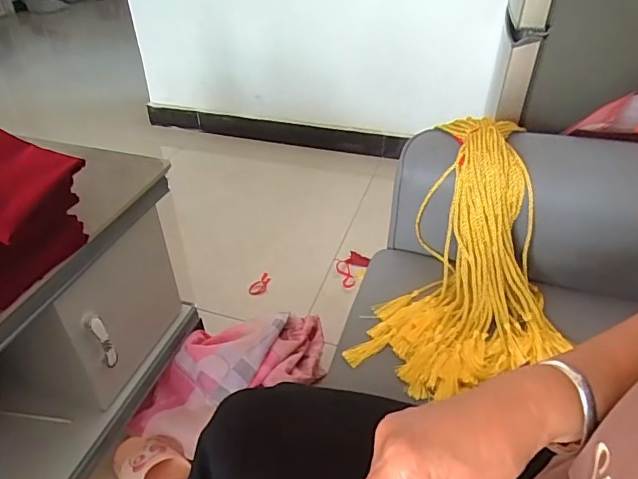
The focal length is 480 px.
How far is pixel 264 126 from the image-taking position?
5.954ft

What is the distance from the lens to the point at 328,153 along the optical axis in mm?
1828

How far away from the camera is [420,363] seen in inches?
23.43

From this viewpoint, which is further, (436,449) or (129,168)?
(129,168)

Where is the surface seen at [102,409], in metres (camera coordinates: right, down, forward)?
(-0.375, 0.294, 0.816)

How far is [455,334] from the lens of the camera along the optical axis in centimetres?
62.2

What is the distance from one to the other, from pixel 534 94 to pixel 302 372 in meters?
0.750

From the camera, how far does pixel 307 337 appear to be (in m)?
1.025

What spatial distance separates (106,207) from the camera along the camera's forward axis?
0.757 meters

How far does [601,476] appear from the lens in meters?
0.254

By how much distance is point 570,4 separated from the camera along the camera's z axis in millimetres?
949

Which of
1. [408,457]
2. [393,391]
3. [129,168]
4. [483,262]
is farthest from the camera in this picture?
[129,168]

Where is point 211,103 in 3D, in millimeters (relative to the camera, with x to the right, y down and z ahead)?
(-416, -523, 1843)

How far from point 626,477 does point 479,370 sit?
360 mm

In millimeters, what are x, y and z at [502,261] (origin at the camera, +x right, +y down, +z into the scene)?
(244, 29, 662)

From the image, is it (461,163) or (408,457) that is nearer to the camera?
(408,457)

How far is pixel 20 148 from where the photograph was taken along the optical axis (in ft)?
1.910

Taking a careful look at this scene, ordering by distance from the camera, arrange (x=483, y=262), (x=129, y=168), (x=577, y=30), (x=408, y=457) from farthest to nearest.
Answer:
(x=577, y=30) → (x=129, y=168) → (x=483, y=262) → (x=408, y=457)

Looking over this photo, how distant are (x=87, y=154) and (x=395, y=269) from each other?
559 mm

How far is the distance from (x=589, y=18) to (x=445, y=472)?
100.6 centimetres

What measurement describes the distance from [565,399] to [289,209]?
168.9 centimetres

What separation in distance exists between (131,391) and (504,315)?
2.118ft

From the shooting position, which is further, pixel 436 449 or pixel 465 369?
pixel 465 369
